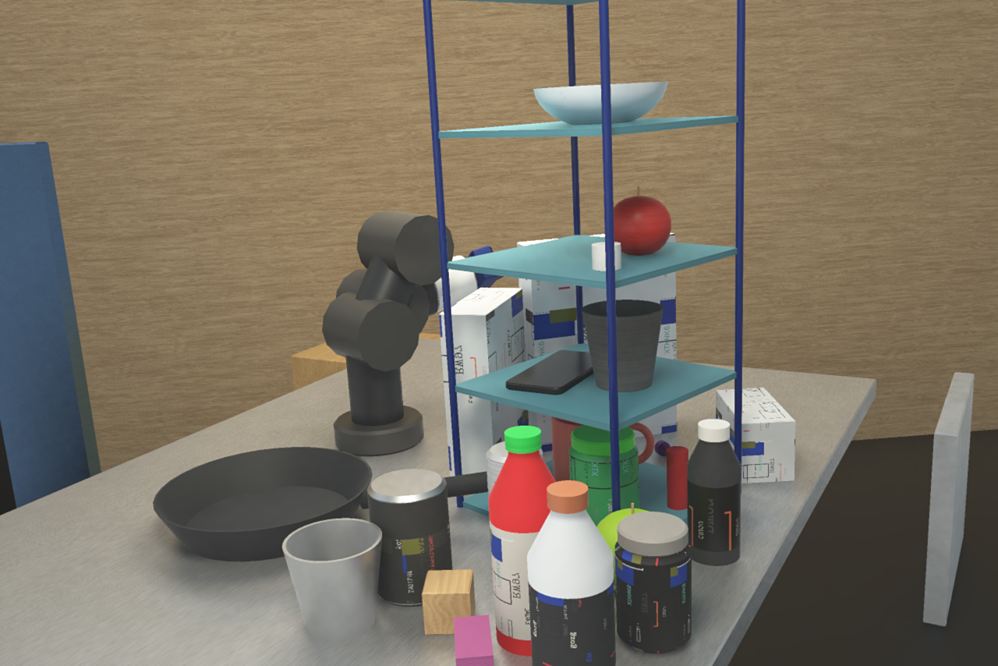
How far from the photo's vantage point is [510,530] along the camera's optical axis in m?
0.776

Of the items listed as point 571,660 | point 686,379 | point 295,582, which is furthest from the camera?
point 686,379

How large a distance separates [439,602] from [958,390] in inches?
86.43

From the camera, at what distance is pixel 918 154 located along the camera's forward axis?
11.265ft

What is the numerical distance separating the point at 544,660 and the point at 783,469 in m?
0.516

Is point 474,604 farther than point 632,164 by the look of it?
No

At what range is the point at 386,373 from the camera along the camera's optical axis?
127.5 cm

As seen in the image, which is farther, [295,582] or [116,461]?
[116,461]

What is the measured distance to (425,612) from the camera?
0.833 m

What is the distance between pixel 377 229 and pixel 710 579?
0.639 m

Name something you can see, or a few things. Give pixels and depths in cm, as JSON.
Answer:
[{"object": "cup", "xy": [629, 342], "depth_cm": 98.8}, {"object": "block", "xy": [473, 641], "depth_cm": 76.8}]

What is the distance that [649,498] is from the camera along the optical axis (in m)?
1.078

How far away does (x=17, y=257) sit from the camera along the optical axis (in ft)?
7.508

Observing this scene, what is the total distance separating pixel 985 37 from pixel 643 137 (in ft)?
4.097

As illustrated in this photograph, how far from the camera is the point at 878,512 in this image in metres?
3.053

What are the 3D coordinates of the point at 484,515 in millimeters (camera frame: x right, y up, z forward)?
(-16, -205, 1073)

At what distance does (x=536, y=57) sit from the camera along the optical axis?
325.3 centimetres

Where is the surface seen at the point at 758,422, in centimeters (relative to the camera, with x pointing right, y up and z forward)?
(29.9, -10.3, 110.5)
